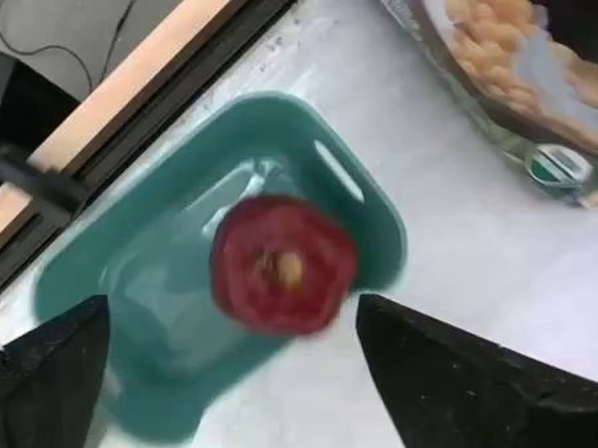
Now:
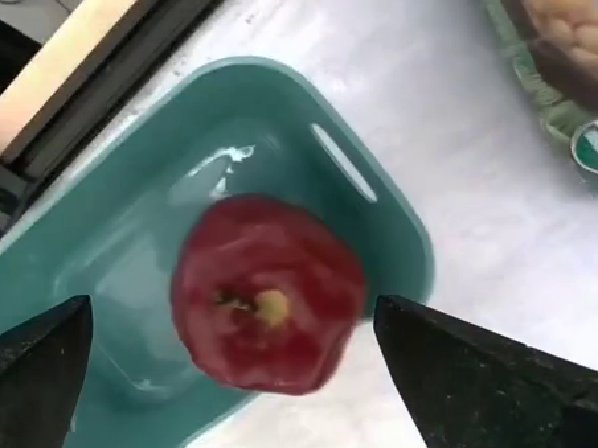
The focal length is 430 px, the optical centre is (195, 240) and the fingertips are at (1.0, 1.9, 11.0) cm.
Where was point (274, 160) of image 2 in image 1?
[284, 173]
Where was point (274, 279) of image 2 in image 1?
[292, 246]
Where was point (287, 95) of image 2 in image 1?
[297, 123]
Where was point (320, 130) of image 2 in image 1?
[322, 147]
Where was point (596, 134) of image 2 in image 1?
[542, 156]
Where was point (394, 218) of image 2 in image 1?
[379, 214]
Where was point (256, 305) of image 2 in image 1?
[278, 266]
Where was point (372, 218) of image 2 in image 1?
[362, 217]
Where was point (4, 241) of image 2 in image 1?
[67, 235]
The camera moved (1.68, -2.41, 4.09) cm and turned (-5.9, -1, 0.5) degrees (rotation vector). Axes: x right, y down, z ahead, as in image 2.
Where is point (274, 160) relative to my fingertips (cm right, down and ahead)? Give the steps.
Match in image 1: (284, 173)
Lens distortion: small
Without the rotation = (284, 173) rotated by (5.9, 1, -0.5) degrees = (293, 126)
Shift in y = 126 - 160 = -34 px
Pixels from centre = 126 - 240 = -114 px
Depth = (focal length × move down - pixels from centre × move ahead) / shift = (430 × (-2.41) - (-114) × 4.09) / (-34) = (-1036.3 - (-466.26)) / (-34) = -570.04 / (-34) = 16.8 cm
Right of the camera = (x - centre x) × depth / focal length = (274 - 195) × 16.8 / 430 = 3.1 cm
Down from the camera = (y - centre y) × depth / focal length = (160 - 240) × 16.8 / 430 = -3.1 cm
Offset = (right, down, depth) - fingertips = (3.1, -3.1, 16.8) - (1.0, 1.9, 11.0) = (2.1, -5.0, 5.8) cm
Between the fingers? no
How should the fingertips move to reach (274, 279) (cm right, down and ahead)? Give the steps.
Match in image 1: (292, 246)
Lens distortion: small
Without the rotation = (292, 246) rotated by (5.9, 1, -0.5) degrees = (300, 201)
Shift in y = 201 - 279 = -78 px
Pixels from centre = 201 - 240 = -39 px
Depth = (focal length × move down - pixels from centre × move ahead) / shift = (430 × (-2.41) - (-39) × 4.09) / (-78) = (-1036.3 - (-159.51)) / (-78) = -876.79 / (-78) = 11.2 cm
Right of the camera = (x - centre x) × depth / focal length = (274 - 195) × 11.2 / 430 = 2.1 cm
Down from the camera = (y - centre y) × depth / focal length = (279 - 240) × 11.2 / 430 = 1.0 cm
Offset = (right, down, depth) - fingertips = (2.1, 1.0, 11.2) - (1.0, 1.9, 11.0) = (1.1, -0.9, 0.2) cm
Between the fingers? maybe
